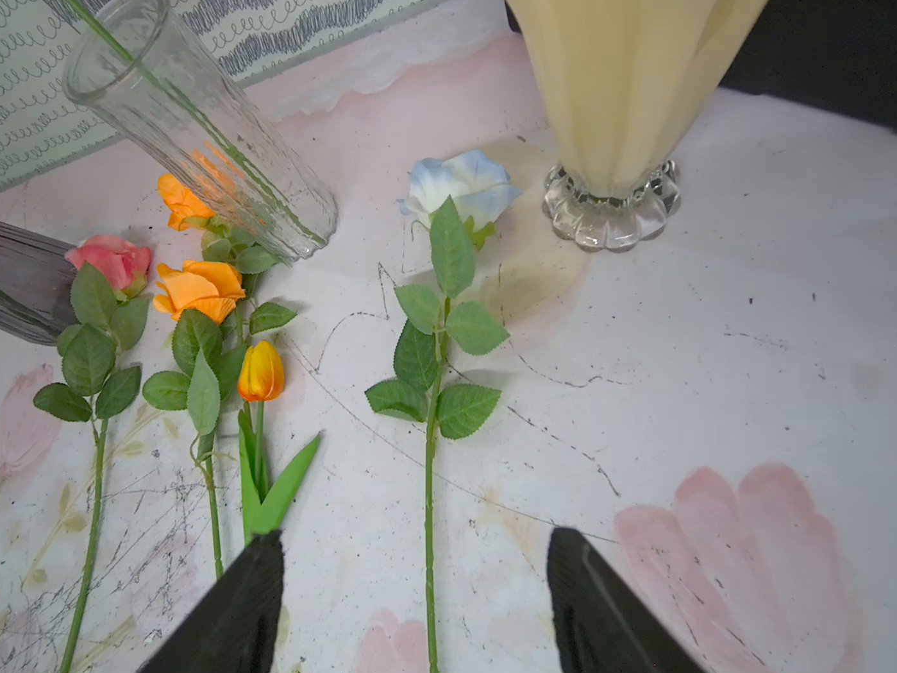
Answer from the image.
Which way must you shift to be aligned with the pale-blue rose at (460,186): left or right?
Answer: right
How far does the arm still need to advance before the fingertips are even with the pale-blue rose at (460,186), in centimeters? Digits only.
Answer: 23.4
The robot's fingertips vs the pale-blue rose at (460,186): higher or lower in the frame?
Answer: lower
